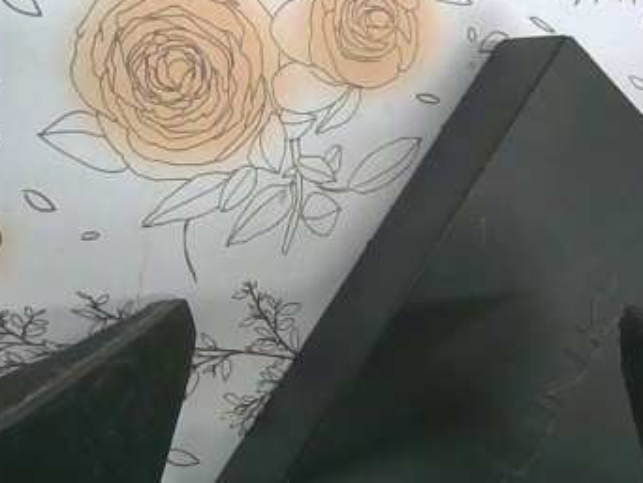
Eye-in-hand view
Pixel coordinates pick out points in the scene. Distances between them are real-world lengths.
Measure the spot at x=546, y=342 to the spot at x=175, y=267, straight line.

8.3 cm.

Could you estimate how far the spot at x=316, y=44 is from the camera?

15.7 cm.

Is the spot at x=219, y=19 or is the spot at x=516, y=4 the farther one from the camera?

The spot at x=516, y=4.

